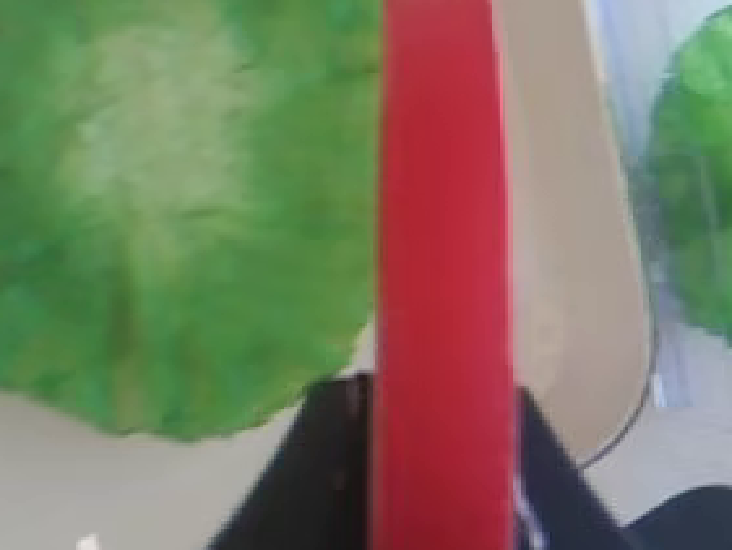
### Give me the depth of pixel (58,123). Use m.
0.252 meters

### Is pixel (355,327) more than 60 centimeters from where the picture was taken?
no

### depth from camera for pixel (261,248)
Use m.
0.277 meters

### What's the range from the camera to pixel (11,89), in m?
0.246 meters

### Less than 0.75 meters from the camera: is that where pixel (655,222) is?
yes

